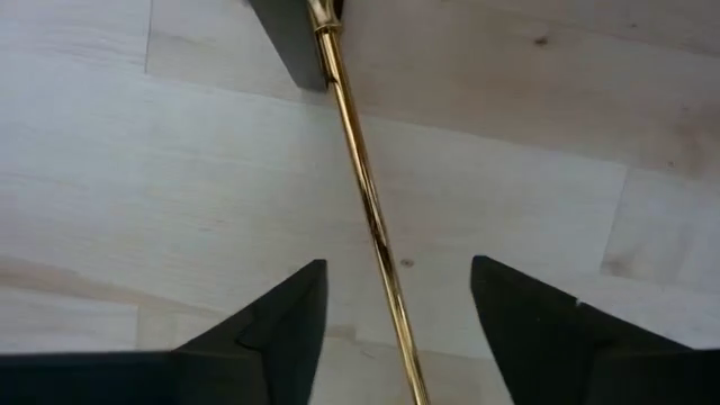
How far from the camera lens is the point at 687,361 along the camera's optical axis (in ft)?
0.139

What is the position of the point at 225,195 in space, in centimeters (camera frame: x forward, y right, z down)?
(14.6, -5.5, -0.5)

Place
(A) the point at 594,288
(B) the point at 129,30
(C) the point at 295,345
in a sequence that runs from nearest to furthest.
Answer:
(C) the point at 295,345
(B) the point at 129,30
(A) the point at 594,288

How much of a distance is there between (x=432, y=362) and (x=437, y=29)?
139mm

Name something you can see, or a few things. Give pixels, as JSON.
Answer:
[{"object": "thin gold stem", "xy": [366, 203]}]

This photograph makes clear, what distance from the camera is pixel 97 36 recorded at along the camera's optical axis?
0.136 metres

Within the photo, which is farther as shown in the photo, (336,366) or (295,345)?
(336,366)

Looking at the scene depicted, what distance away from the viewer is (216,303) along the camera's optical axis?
6.01 inches

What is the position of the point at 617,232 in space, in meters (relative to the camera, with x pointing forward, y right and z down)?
(0.154, 0.108, 0.011)

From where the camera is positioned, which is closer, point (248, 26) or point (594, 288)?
point (248, 26)

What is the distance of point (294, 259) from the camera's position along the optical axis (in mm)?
151

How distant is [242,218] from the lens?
14.8 cm

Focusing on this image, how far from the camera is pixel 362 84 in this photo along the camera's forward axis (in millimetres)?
142

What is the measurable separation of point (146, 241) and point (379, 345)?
0.107 meters

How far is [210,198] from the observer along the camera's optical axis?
0.480 feet

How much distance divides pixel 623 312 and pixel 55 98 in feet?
0.823

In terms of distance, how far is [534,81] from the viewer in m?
0.144

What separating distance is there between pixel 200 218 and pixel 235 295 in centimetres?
3.5
